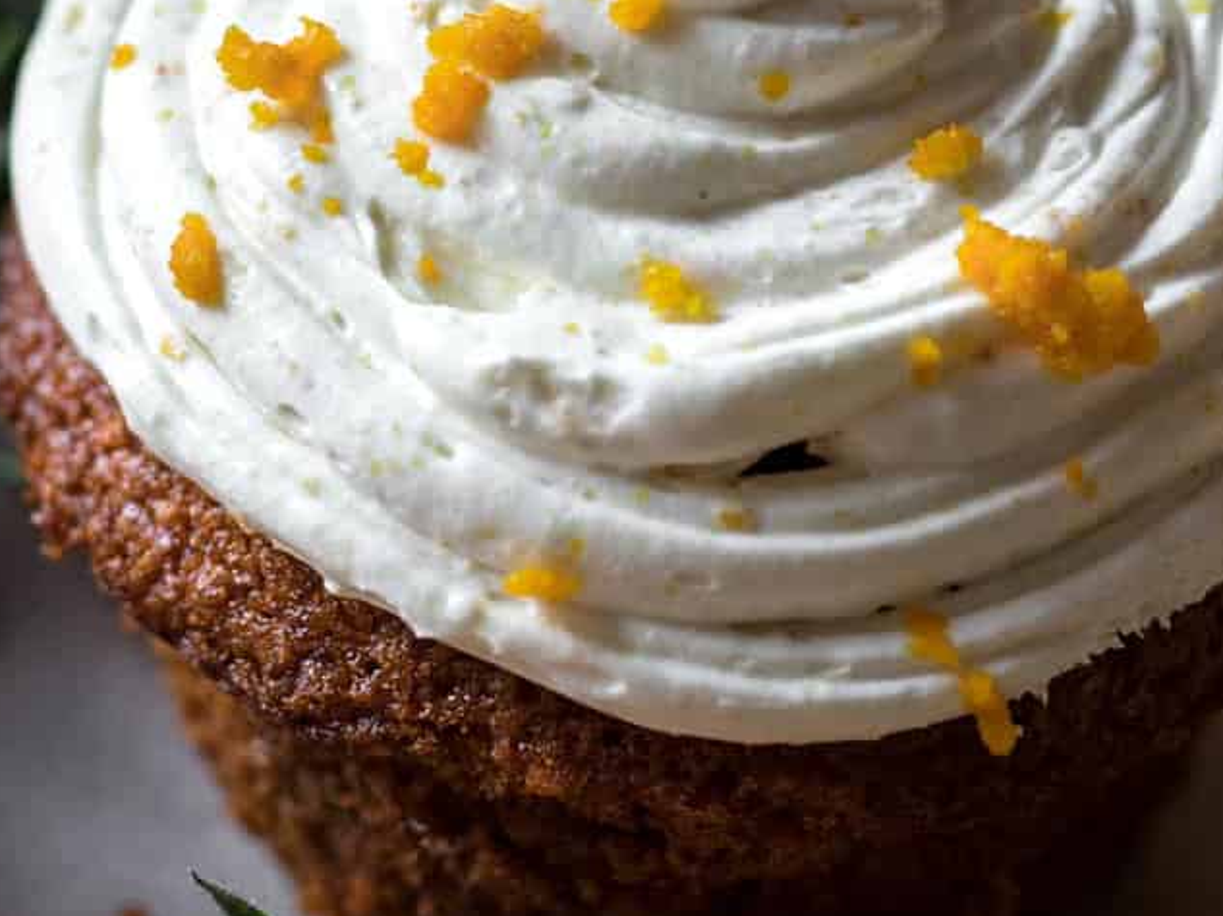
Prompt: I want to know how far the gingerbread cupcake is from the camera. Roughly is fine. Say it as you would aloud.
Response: Twenty-six centimetres

